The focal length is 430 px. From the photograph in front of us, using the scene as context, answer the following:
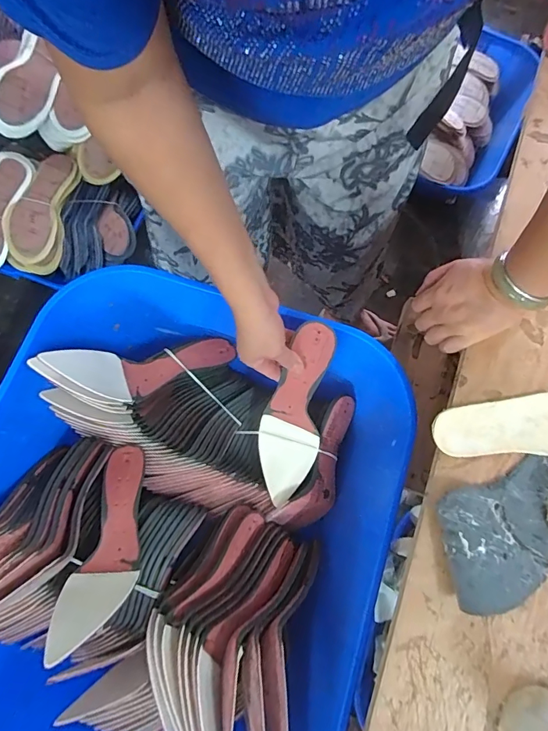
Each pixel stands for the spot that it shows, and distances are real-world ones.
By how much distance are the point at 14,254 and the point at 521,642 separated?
1.147 m

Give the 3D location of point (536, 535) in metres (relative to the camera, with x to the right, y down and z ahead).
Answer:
(0.249, 0.161, 0.409)

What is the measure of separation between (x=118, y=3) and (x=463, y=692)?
575 mm

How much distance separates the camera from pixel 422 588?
403 mm

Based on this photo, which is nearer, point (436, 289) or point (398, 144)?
point (436, 289)

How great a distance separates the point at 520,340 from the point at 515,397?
0.220ft

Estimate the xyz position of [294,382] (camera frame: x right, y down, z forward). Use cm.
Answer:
(2.7, 2.3, 56.9)

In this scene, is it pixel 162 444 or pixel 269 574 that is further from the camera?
pixel 162 444

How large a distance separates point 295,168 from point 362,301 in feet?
1.817

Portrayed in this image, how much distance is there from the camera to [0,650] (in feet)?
1.848

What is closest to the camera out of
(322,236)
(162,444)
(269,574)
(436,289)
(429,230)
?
(436,289)

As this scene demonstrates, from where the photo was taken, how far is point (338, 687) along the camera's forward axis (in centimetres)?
46.9

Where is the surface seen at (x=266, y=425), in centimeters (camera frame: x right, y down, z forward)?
(-1.0, 8.6, 61.3)

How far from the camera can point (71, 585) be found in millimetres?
523

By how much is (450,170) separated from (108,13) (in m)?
1.155

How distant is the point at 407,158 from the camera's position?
2.071 ft

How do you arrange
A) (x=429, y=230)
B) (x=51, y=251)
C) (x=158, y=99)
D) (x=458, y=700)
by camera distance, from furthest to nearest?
(x=429, y=230) > (x=51, y=251) > (x=458, y=700) > (x=158, y=99)

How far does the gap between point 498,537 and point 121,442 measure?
48.0 cm

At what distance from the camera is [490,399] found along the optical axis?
1.498 feet

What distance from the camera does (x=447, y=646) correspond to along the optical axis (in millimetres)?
390

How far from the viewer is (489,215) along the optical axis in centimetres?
123.2

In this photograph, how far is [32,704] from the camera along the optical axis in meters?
0.512

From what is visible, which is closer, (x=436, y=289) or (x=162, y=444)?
(x=436, y=289)
